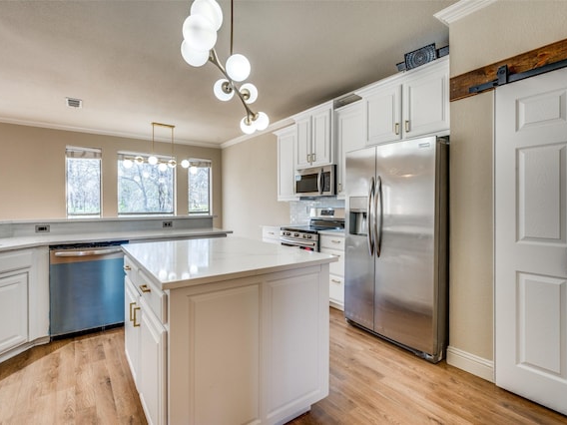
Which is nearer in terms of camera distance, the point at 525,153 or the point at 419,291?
the point at 525,153

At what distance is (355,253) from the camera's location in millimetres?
2849

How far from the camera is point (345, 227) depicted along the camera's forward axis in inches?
117

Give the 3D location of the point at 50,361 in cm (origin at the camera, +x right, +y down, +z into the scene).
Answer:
(-185, 118, 223)

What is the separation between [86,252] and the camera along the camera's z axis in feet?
8.62

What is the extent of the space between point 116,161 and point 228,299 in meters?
5.35

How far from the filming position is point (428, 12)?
218 cm

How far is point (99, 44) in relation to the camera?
8.13 feet

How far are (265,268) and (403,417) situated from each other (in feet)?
3.99

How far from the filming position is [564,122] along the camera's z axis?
1.72 m

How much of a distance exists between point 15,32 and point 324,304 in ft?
10.5

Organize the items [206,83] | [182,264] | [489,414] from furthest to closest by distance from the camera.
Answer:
[206,83]
[489,414]
[182,264]

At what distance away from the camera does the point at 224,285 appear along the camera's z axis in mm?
1322

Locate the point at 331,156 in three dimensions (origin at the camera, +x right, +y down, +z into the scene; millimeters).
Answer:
(594, -699, 3620)

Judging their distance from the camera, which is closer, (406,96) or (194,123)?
(406,96)

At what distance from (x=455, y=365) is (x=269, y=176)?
12.6 ft

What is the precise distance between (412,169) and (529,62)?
3.02 feet

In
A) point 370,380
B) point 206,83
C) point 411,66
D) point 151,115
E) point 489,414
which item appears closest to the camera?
point 489,414

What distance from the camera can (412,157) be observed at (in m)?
2.36

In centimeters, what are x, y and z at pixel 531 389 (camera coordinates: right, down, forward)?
(153, 110, 185)

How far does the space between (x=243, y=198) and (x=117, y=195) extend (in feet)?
8.00

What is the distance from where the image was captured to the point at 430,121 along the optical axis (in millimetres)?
2512

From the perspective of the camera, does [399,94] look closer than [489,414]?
No
